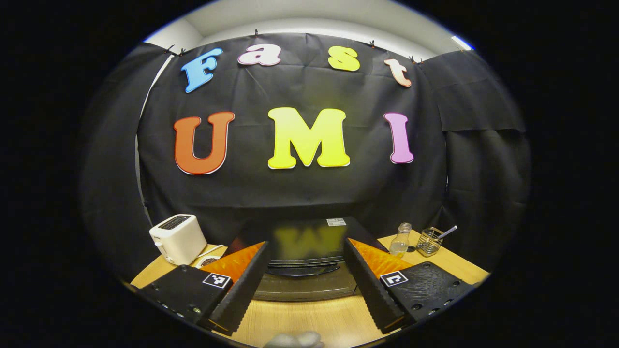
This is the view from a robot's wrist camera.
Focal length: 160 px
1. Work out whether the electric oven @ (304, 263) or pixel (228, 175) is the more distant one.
Pixel (228, 175) is further away.
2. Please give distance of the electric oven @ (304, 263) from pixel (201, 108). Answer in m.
About 0.753 metres.
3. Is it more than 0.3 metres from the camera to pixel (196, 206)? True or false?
true
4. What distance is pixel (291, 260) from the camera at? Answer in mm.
It's 221 millimetres away.
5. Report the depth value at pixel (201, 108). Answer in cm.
The camera is 50.6 centimetres from pixel (201, 108).
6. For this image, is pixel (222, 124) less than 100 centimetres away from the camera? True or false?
true
